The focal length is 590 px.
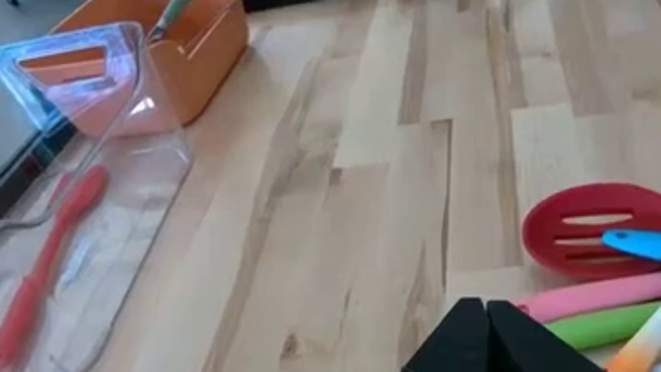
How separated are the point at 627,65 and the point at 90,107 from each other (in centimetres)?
44.8

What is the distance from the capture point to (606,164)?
0.370m

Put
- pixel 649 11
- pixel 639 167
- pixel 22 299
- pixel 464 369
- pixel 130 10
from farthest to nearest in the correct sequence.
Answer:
1. pixel 130 10
2. pixel 649 11
3. pixel 22 299
4. pixel 639 167
5. pixel 464 369

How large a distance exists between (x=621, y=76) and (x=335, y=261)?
267mm

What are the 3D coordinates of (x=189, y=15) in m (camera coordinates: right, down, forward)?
(-0.140, -0.173, 0.649)

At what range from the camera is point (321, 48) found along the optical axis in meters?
0.634

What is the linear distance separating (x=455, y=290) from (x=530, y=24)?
12.77 inches

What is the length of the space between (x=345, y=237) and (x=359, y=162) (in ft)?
0.272

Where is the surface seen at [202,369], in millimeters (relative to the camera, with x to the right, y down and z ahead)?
(-69, 101, 337)

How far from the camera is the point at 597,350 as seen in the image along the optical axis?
0.267 metres

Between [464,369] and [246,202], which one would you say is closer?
[464,369]

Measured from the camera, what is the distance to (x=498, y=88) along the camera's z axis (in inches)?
18.77

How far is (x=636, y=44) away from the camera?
1.519ft

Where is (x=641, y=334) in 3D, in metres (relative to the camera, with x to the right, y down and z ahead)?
(0.142, 0.068, 0.248)

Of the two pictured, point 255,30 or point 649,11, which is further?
point 255,30

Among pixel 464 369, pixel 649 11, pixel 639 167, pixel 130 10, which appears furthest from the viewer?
pixel 130 10

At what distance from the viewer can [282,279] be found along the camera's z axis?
1.234 feet

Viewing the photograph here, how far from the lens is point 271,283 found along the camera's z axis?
0.376 metres

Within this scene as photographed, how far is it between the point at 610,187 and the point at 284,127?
0.967 ft

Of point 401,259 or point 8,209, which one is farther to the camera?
point 8,209

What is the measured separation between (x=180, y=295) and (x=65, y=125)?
28.9 centimetres

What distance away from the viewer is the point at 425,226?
0.375 metres

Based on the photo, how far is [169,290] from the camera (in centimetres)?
39.8
